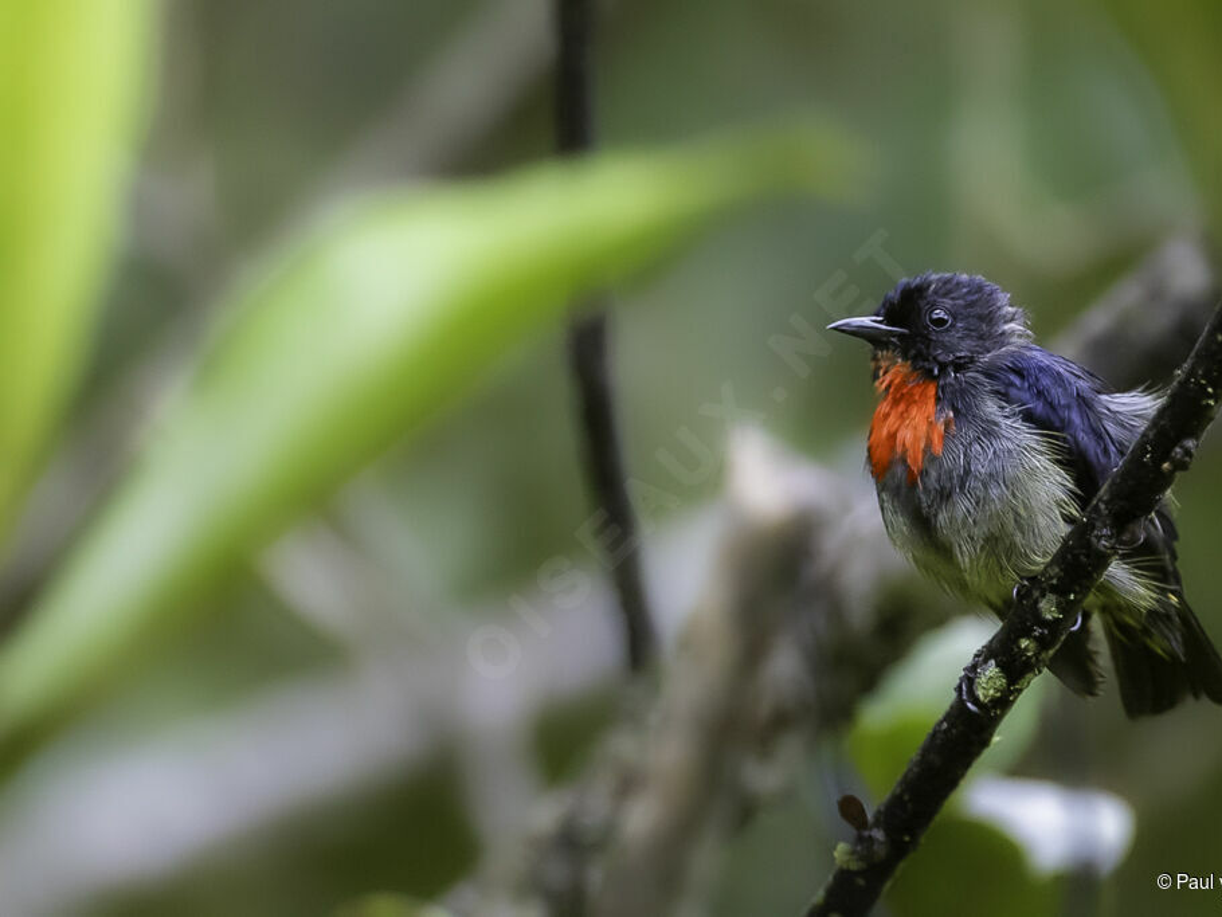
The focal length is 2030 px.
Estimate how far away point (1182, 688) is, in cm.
29.5
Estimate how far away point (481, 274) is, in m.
0.397
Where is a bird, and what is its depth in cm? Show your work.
Position in the image: (1021, 482)
Endpoints: (884, 297), (1182, 697)
Size in pixels = √((1182 − 884)² + (697 − 297)²) = 499 px
Physical size ≈ 7.8 cm
Depth = focal length × physical size / size in pixels = 2030 × 7.8 / 499 = 31.7 cm
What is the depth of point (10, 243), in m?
0.399
